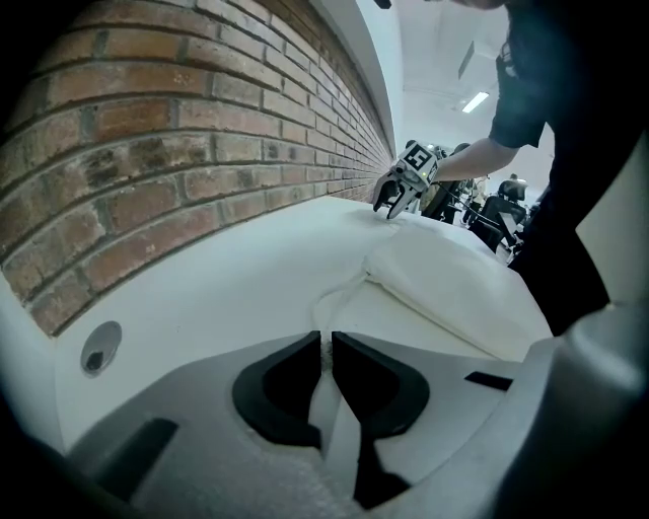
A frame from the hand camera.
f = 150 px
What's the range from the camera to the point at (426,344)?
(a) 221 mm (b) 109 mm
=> (b) 109 mm
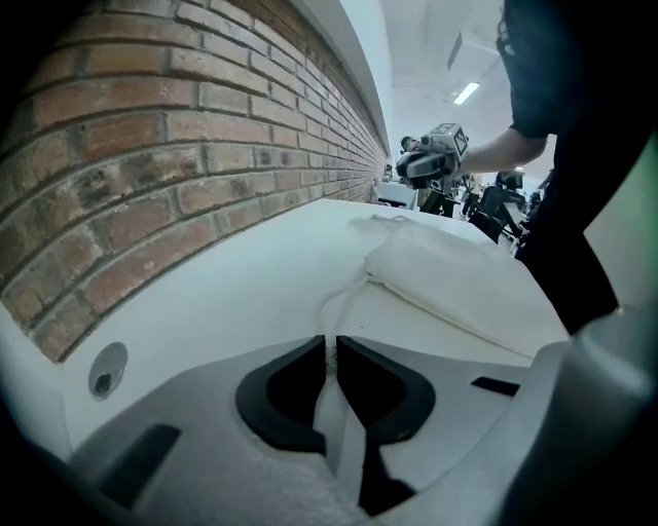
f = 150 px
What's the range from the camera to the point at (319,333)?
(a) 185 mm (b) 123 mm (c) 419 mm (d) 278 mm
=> (b) 123 mm
